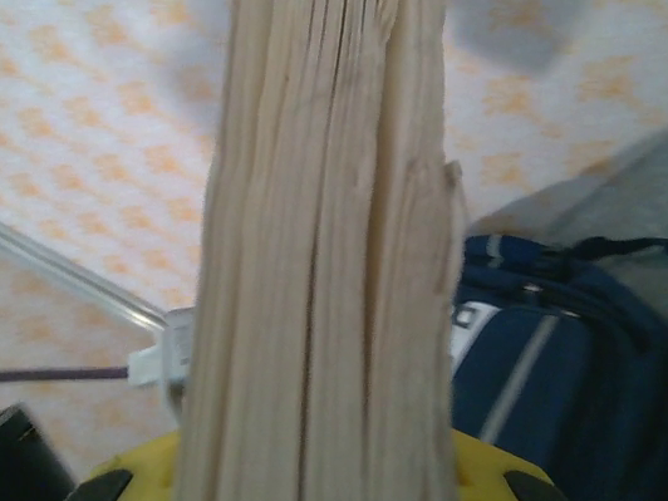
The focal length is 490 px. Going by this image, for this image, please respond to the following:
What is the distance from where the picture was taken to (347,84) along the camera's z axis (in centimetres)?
6.6

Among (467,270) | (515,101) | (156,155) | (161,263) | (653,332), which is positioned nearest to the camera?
(653,332)

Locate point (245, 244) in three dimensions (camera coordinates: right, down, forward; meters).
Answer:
(-0.012, -0.001, 0.064)

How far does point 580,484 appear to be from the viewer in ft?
1.084

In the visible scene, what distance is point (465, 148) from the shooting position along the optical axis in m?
0.593

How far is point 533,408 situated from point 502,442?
3.6 cm

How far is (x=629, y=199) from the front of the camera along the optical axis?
1.727ft

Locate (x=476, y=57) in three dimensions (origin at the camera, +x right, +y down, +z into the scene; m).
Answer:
(0.151, -0.206, 0.518)

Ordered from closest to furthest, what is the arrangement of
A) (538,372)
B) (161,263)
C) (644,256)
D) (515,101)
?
(538,372) < (644,256) < (515,101) < (161,263)

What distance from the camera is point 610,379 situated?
0.358 meters

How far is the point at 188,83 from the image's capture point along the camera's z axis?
60.5cm

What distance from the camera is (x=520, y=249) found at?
1.809 ft

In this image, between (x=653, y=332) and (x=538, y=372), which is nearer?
(x=653, y=332)

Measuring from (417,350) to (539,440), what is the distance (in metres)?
0.355

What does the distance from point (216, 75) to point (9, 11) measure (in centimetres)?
27.2

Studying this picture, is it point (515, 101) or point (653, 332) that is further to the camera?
point (515, 101)

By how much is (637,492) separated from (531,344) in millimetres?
143

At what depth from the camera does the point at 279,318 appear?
62 millimetres

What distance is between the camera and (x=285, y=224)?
0.208 feet

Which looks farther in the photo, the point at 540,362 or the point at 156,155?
the point at 156,155

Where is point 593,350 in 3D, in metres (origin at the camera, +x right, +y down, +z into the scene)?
(0.195, 0.075, 0.377)

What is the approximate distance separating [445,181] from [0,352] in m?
0.933

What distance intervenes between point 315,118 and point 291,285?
2.3 cm
